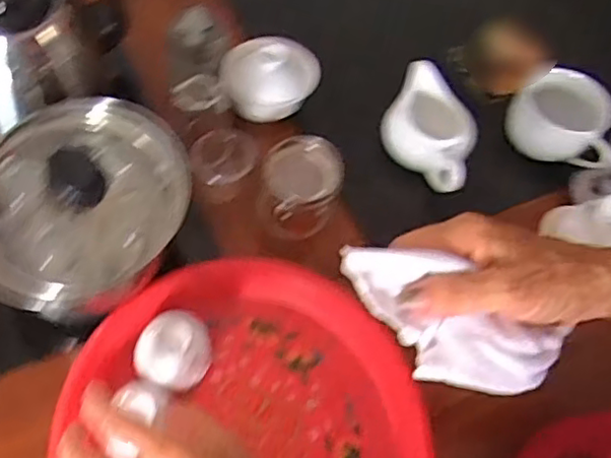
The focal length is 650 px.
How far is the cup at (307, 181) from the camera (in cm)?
55.8
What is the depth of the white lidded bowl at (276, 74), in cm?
61.7
